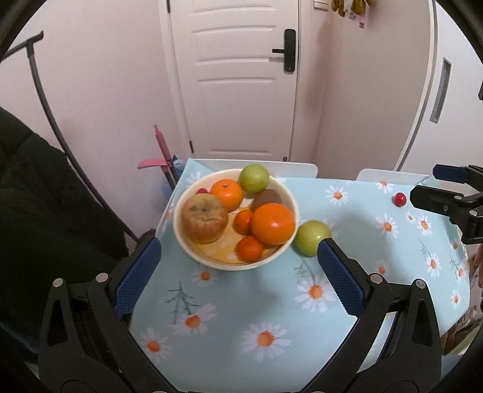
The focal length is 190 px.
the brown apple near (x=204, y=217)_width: 6 centimetres
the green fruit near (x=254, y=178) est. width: 5 centimetres
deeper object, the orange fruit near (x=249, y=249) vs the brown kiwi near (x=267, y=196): The brown kiwi
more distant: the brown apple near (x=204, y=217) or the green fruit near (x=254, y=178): The green fruit
